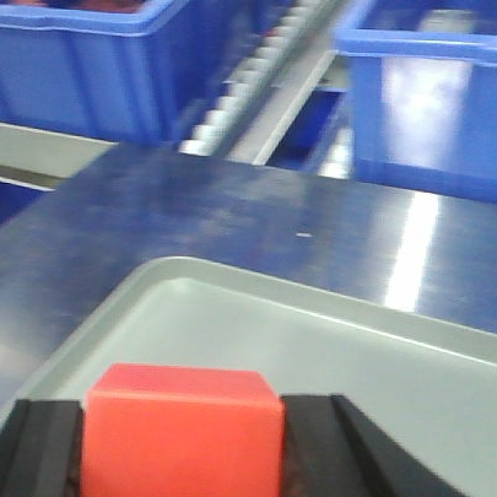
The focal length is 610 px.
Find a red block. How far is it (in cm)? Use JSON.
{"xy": [183, 442], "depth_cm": 10.0}
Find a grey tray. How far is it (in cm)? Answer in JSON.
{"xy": [475, 401], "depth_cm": 35.1}
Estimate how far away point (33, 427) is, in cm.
10.3
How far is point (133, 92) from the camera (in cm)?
62.3
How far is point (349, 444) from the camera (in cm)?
9.6
